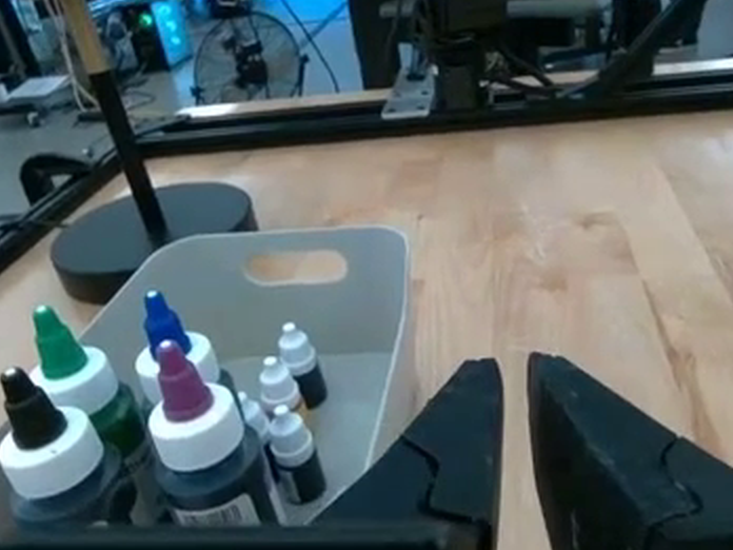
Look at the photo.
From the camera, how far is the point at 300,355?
Maybe 351 mm.
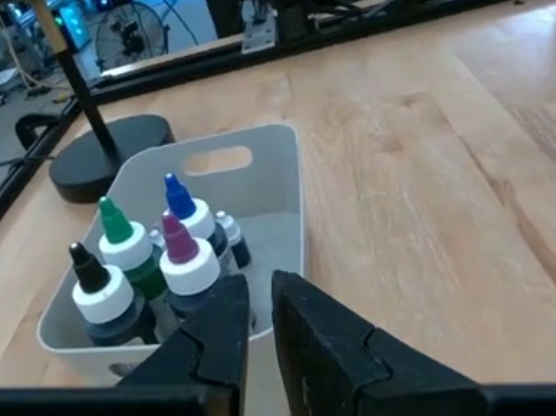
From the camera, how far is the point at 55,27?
Maybe 438 mm.
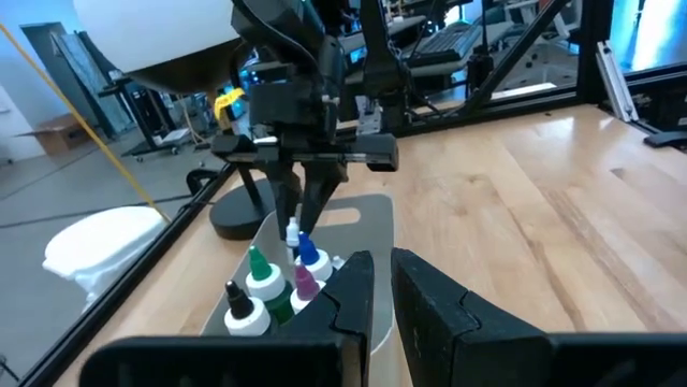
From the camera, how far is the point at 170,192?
Maybe 3187 mm.
